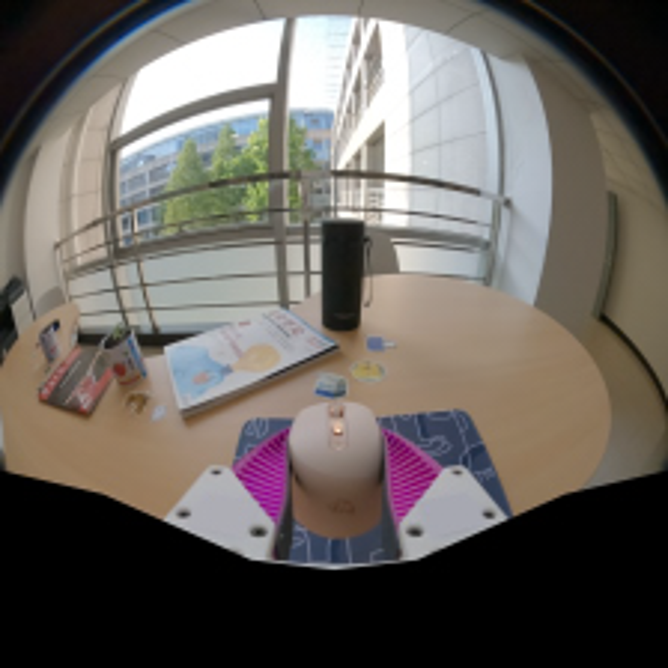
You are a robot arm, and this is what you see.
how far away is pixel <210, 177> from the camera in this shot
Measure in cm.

131.6 centimeters

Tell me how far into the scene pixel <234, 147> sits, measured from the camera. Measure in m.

1.239 meters

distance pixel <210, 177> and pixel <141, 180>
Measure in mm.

626 millimeters

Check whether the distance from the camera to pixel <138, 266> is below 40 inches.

no

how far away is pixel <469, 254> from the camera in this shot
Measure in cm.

175.7 centimeters

